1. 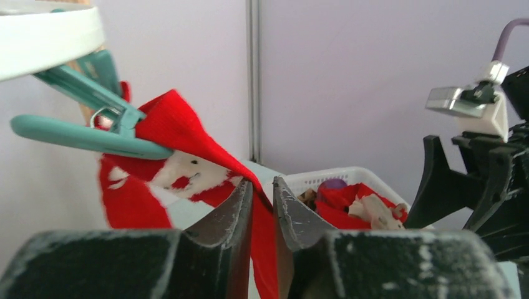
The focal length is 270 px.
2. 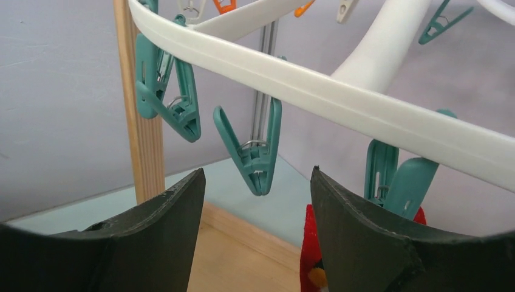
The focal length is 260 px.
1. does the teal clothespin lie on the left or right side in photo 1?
left
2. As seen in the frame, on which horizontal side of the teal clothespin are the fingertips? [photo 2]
left
